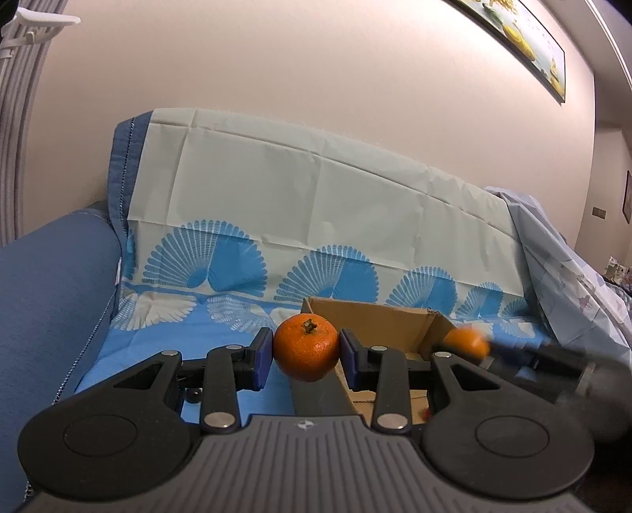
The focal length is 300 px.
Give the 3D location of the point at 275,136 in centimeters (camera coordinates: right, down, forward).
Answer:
(-7.1, -28.6, 61.4)

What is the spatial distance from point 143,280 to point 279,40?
728 mm

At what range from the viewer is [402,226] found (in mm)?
750

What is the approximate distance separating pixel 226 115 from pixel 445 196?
63.6 centimetres

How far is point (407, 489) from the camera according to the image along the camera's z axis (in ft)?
0.13

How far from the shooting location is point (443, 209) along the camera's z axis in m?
0.79

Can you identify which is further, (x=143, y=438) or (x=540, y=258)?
(x=540, y=258)

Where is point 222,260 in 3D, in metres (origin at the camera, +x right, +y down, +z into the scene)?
(-0.183, -0.008, 0.615)

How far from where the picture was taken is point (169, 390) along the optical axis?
0.235ft

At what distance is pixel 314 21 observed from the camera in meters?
0.66

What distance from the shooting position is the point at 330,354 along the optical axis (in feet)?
0.46

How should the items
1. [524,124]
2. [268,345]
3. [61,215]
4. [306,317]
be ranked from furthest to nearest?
1. [524,124]
2. [61,215]
3. [306,317]
4. [268,345]

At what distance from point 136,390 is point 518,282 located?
124.7cm

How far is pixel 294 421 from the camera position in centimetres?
6.1

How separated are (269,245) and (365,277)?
0.842ft

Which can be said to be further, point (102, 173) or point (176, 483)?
point (102, 173)

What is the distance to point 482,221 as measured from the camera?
848 mm
